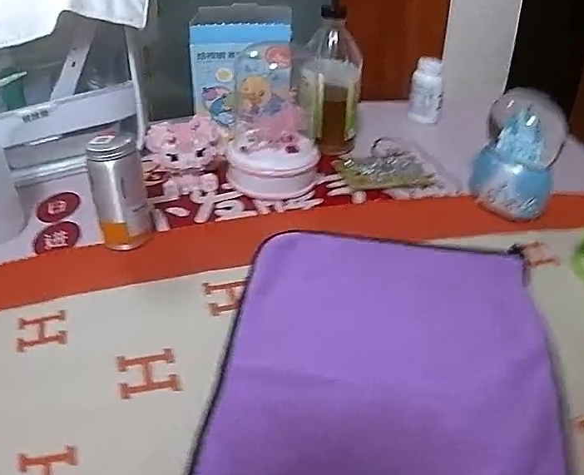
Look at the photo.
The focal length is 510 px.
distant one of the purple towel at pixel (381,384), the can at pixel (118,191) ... the can
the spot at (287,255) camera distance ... 0.493 m
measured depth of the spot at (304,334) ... 0.416 m
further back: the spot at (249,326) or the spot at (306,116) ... the spot at (306,116)
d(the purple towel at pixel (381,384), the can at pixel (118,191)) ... 0.294 m
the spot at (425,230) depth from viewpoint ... 0.558 m
